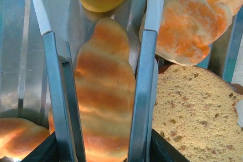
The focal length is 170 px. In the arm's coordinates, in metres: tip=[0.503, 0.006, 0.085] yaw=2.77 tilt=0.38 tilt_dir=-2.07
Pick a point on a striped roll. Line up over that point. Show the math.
Striped roll: at (102, 93)
Going straight down, the gripper lands at: (103, 122)
Offset right in the image ≈ 0.000 m
Offset up in the image ≈ 0.019 m
Image right, in the arm's axes = (cos(yaw), sin(yaw)) = (cos(2.77), sin(2.77)) = (-0.932, 0.363)
Image up, in the arm's axes = (-sin(yaw), cos(yaw)) = (-0.363, -0.932)
Move = offset right * image right + offset up * image up = 0.000 * (-0.932, 0.363) + 0.019 * (-0.363, -0.932) = (-0.007, -0.018) m
Goal = tip + move = (0.503, 0.006) + (-0.007, -0.018) = (0.496, -0.012) m
Length of the move = sqrt((-0.007)^2 + (-0.018)^2) = 0.019 m
Lined up already (within 0.02 m)? 0.019 < 0.02, so yes
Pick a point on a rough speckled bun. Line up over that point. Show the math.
Rough speckled bun: at (199, 124)
Going straight down, the gripper lands at: (103, 122)
Offset right in the image ≈ 0.081 m
Offset up in the image ≈ -0.011 m
Image right, in the arm's axes = (cos(yaw), sin(yaw)) = (cos(2.77), sin(2.77)) = (-0.932, 0.363)
Image up, in the arm's axes = (-sin(yaw), cos(yaw)) = (-0.363, -0.932)
Move = offset right * image right + offset up * image up = 0.081 * (-0.932, 0.363) + (-0.011) * (-0.363, -0.932) = (-0.071, 0.040) m
Goal = tip + move = (0.503, 0.006) + (-0.071, 0.040) = (0.432, 0.046) m
Length of the move = sqrt((-0.071)^2 + 0.040^2) = 0.081 m
Lined up already (within 0.02 m)? 0.081 >= 0.02, so no
